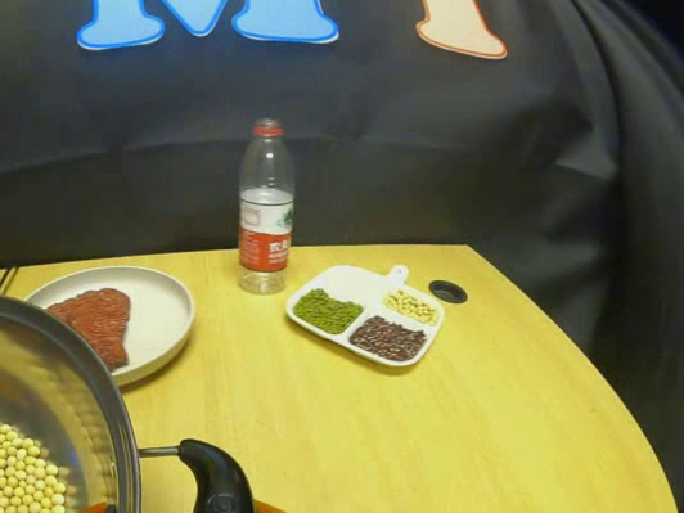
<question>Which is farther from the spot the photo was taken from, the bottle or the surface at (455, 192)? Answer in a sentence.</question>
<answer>Of the bottle and the surface at (455, 192), the one with the larger depth is the surface at (455, 192).</answer>
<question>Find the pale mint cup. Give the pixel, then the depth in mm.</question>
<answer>I don't see the pale mint cup anywhere in the frame.</answer>
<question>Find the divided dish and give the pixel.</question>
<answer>(369, 316)</answer>
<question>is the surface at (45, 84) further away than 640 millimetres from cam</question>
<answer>no</answer>
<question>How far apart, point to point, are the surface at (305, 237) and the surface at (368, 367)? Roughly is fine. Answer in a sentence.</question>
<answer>From the surface at (305, 237) to the surface at (368, 367) it is 274 millimetres.</answer>
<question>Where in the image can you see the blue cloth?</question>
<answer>I can't answer that: there isn't a blue cloth in the photo.</answer>
